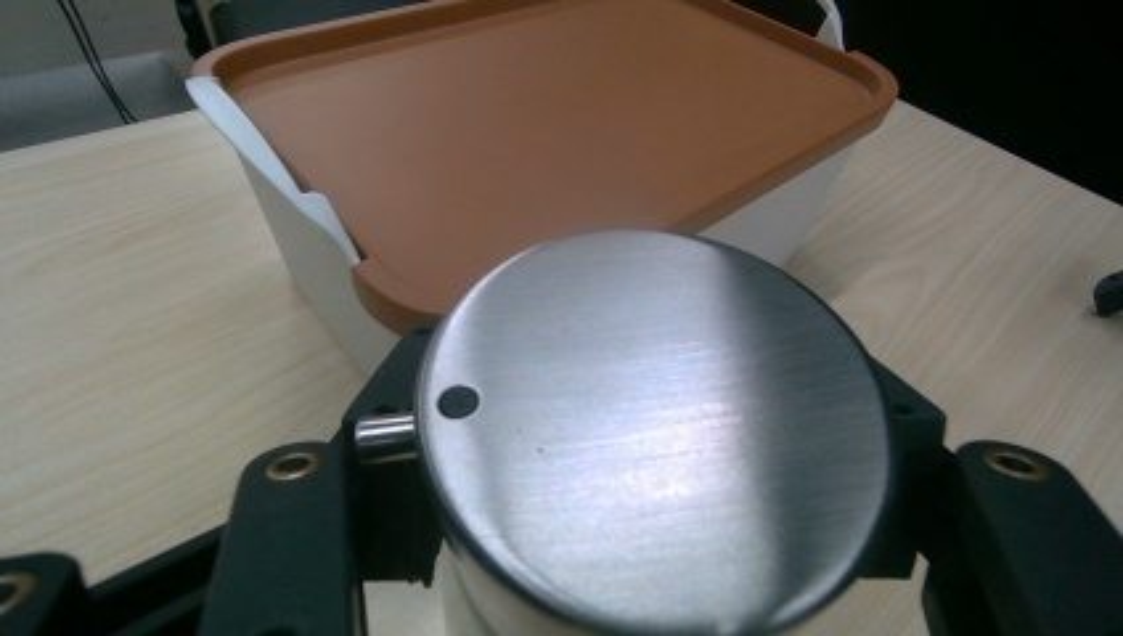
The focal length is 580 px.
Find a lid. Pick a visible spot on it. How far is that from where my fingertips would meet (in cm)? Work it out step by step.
Where the fingertips would meet: pixel (610, 356), depth: about 11.4 cm
Lid: pixel (652, 425), depth: about 6.7 cm
Ahead = object depth - fingertip depth = 6.7 - 11.4 = -4.7 cm
Right of the fingertips: about 0.1 cm
Down from the fingertips: about 0.5 cm
Total distance = sqrt(ahead^2 + right^2 + down^2) = sqrt((-4.7)^2 + 0.1^2 + 0.5^2) = 4.7 cm
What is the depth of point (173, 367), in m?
0.237
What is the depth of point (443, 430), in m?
0.066
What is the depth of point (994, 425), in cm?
25.5
